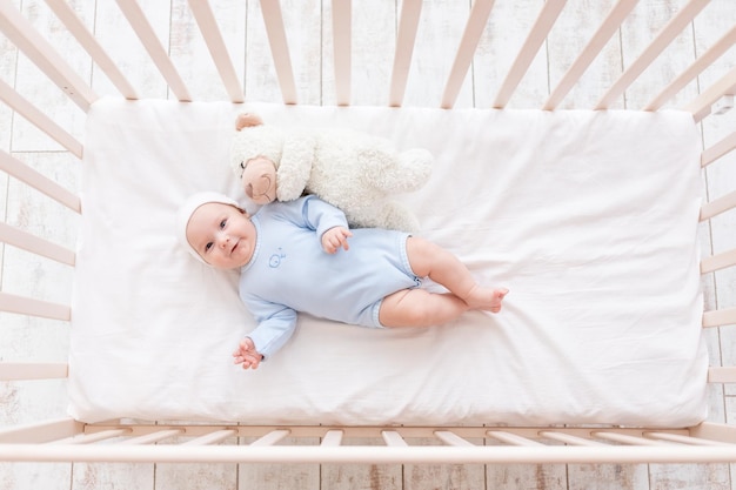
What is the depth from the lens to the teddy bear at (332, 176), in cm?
119.1
